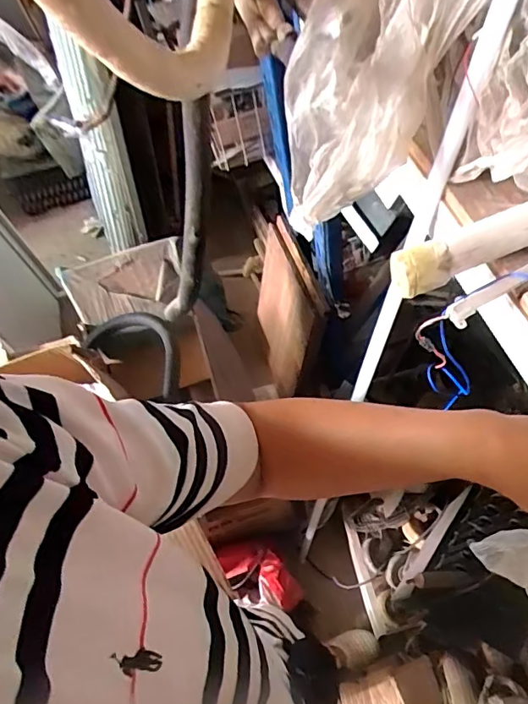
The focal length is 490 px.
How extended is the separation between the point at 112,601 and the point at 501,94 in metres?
0.546

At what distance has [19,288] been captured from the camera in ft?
6.274

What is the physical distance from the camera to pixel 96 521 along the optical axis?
0.771 feet

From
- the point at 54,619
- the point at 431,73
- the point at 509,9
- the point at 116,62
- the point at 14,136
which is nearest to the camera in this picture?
the point at 54,619

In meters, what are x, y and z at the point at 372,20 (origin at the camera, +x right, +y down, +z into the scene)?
(0.121, -0.323, 0.580)

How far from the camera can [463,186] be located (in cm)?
56.7

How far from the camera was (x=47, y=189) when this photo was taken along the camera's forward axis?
7.211 ft

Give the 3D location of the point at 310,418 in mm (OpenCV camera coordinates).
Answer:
(36, 53, 358)

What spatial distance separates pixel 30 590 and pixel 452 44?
56.8 cm

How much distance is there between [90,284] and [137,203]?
3.075 ft

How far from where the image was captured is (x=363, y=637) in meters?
1.144

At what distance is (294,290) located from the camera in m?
1.495

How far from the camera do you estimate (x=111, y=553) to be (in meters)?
0.236

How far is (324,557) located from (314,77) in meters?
1.095

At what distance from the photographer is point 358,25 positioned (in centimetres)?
59.2

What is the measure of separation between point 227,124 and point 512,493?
1.341m

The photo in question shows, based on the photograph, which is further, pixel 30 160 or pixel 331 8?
pixel 30 160

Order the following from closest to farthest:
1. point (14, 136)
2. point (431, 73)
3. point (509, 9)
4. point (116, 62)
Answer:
point (116, 62), point (509, 9), point (431, 73), point (14, 136)

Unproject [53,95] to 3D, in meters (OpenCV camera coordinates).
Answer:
(-0.645, -0.779, 2.014)

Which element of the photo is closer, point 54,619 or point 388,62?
point 54,619

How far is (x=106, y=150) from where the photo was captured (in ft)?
5.625

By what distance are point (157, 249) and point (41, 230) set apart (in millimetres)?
1461

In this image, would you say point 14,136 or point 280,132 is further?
point 14,136
